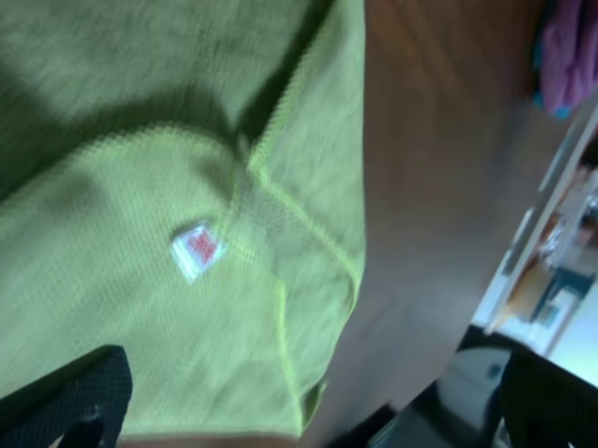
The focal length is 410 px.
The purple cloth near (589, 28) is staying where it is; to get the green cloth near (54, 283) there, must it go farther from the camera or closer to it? farther
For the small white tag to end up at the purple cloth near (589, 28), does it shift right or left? right
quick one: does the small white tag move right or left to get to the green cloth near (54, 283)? left
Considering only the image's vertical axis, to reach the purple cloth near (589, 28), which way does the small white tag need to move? up
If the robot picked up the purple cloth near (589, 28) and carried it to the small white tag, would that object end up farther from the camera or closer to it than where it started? closer
